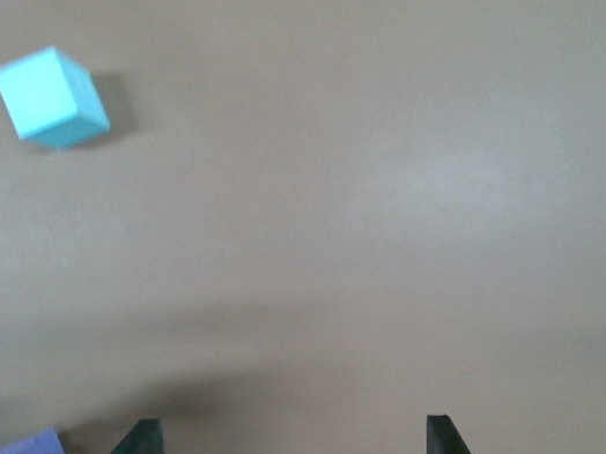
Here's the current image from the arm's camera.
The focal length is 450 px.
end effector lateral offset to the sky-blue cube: Left: 23cm
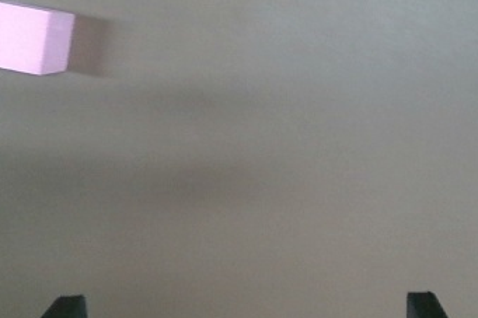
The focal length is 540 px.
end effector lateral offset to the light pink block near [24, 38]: Left: 22cm
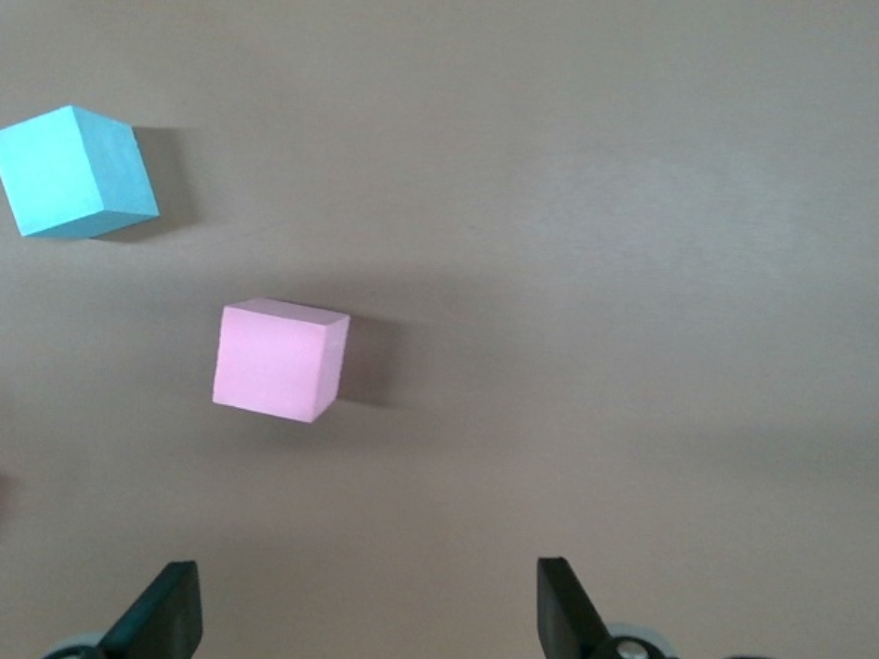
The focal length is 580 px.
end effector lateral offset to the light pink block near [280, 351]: Left: 6cm
